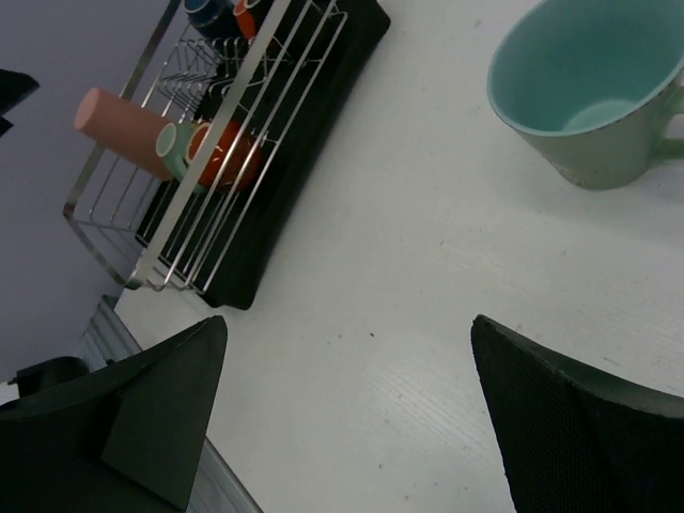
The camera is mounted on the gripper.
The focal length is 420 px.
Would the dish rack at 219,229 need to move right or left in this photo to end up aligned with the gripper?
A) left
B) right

B)

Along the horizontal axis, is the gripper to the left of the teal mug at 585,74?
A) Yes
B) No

A)

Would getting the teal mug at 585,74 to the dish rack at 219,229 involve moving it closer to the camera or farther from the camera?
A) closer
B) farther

B)

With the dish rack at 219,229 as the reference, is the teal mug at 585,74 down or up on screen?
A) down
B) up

B)

